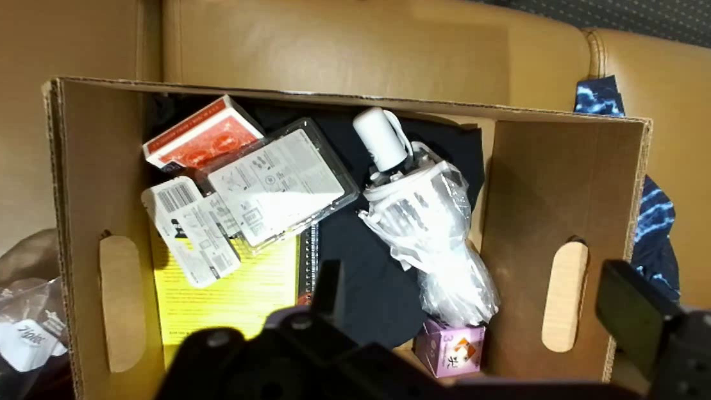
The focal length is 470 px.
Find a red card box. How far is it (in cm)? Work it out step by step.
Pixel: (207, 138)
Opposite edges: (158, 167), (247, 113)
Apparent span = sqrt((247 - 158)^2 + (167 - 113)^2) = 104 px
Physical span: about 9.9 cm
Distance = focal length * physical span / apparent span = 470 * 9.9 / 104 = 44.7 cm
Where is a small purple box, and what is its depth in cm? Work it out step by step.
Pixel: (452, 349)
Opposite edges: (414, 345), (481, 355)
Apparent span = sqrt((481 - 414)^2 + (355 - 345)^2) = 68 px
Physical span: about 8.1 cm
Distance = focal length * physical span / apparent span = 470 * 8.1 / 68 = 56.0 cm
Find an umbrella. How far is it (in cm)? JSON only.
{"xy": [427, 237], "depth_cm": 50.2}
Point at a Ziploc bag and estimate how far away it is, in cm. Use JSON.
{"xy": [23, 352], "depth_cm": 42.4}
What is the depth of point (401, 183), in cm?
48.8
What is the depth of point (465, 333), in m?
0.551
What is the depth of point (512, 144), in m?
0.537
